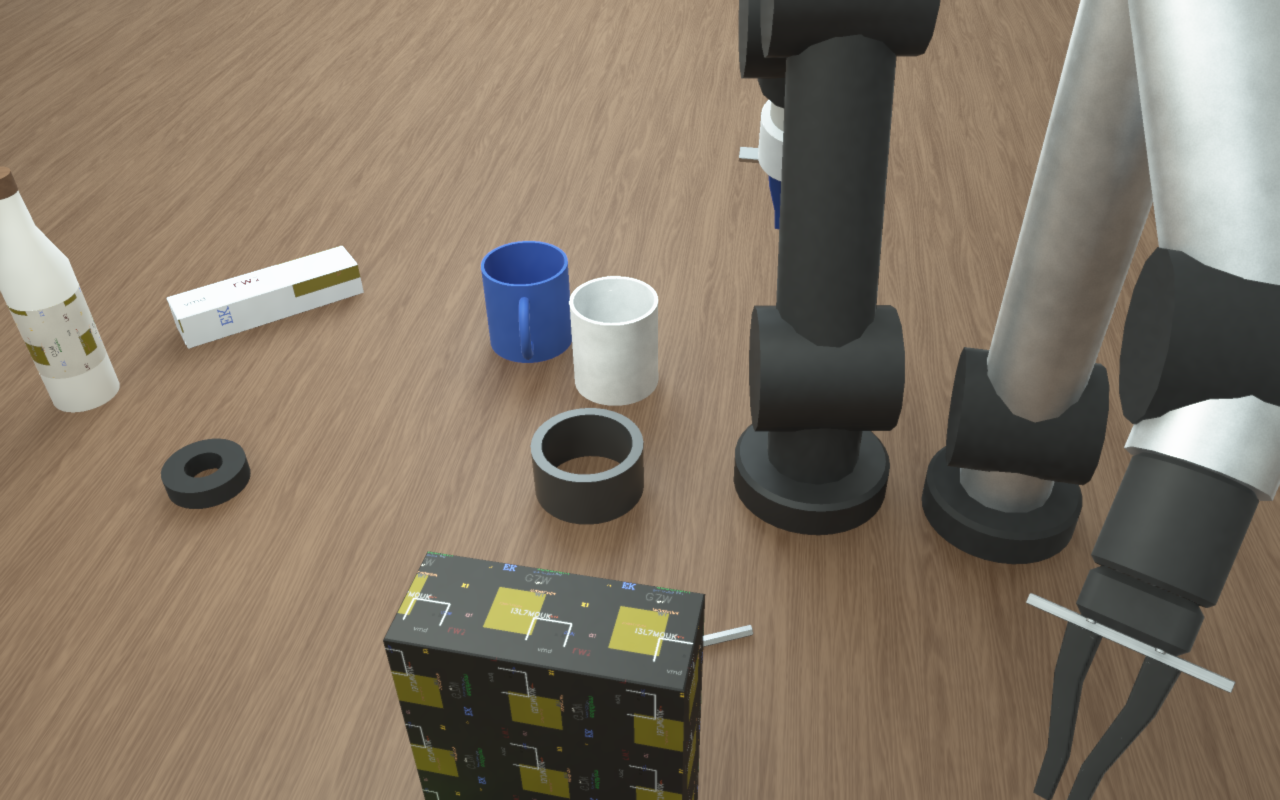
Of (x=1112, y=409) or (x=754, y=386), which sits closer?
(x=754, y=386)

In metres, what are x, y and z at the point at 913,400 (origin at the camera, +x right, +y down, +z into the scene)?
(0.258, 0.000, 0.985)

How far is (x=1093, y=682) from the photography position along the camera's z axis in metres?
0.736

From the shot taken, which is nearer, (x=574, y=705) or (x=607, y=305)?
(x=574, y=705)

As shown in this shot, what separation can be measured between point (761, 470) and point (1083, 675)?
35.6 cm

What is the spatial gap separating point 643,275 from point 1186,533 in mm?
737

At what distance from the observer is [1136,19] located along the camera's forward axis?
534 mm

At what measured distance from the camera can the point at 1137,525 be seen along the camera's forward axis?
1.701ft

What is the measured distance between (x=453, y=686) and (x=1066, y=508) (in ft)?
1.723

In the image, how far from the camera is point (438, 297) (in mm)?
1135

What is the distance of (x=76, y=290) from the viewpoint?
3.091ft

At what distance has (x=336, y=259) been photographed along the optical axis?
3.703ft

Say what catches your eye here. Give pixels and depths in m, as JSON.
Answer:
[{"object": "mug", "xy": [615, 348], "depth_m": 0.944}]

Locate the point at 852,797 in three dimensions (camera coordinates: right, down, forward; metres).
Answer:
(0.136, 0.255, 0.670)

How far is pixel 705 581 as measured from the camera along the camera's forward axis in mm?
814

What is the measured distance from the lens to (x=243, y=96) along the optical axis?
1577 millimetres

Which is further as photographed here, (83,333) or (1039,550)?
(83,333)

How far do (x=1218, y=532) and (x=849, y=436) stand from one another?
0.341m
